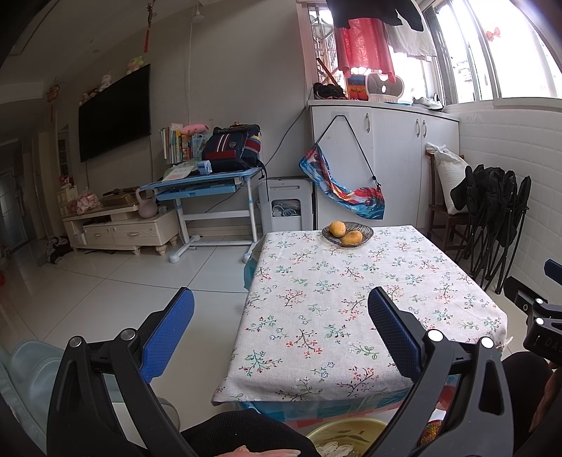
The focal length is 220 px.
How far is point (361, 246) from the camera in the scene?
55.6cm

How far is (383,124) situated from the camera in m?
1.188

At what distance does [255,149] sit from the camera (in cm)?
120.6

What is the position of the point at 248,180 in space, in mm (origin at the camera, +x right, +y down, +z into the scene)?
(-210, -315, 1410)

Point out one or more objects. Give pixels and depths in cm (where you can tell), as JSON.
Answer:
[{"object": "floral-cloth table", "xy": [316, 281], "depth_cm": 43.1}, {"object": "blue desk", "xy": [207, 183]}, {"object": "dark bowl", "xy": [365, 230], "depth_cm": 60.7}, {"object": "basin", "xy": [330, 431]}]

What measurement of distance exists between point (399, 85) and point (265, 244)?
5.313 ft

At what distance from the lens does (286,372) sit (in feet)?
0.772

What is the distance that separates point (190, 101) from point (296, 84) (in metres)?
0.842

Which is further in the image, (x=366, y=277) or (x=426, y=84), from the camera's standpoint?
(x=426, y=84)

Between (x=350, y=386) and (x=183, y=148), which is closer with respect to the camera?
(x=350, y=386)

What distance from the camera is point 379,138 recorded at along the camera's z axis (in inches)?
48.30

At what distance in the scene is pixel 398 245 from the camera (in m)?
0.535

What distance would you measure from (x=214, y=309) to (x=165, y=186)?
83.7cm

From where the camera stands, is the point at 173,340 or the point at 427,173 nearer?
the point at 173,340

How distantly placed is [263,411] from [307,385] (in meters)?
0.099

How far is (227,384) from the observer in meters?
0.226

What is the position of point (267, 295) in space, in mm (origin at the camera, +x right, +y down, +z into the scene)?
(-23, 127, 399)

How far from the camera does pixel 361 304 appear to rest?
350 mm
